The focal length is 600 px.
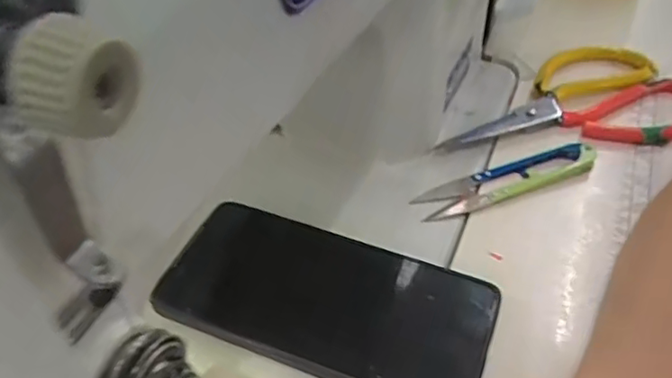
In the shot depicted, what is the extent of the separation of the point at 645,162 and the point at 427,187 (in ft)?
0.477

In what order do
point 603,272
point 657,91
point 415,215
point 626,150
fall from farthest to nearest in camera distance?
point 657,91 → point 626,150 → point 415,215 → point 603,272

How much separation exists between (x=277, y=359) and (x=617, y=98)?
31.4 centimetres

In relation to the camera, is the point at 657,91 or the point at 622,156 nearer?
the point at 622,156

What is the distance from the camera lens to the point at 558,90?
0.433 meters

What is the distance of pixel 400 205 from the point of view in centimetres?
35.9

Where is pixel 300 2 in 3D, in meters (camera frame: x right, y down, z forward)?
(-0.010, -0.053, 0.169)

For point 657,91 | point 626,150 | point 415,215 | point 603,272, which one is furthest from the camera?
point 657,91

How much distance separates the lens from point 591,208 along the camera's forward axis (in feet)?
1.175

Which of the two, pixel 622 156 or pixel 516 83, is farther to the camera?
pixel 516 83

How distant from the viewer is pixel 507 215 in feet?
1.151

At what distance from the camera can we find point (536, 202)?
35.9 centimetres

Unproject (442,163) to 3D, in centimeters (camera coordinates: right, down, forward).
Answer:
(6.9, -1.7, 38.6)

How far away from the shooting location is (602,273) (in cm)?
32.1

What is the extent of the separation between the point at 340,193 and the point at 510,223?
101 mm

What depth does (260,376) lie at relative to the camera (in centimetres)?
28.0

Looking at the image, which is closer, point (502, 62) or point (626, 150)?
point (626, 150)

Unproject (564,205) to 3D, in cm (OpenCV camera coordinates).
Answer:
(13.8, 1.0, 36.0)

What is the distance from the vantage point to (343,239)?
32.6 cm

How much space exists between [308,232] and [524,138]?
0.171 meters

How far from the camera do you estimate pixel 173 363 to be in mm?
145

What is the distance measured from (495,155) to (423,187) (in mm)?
63

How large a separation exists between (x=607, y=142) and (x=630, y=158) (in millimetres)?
19
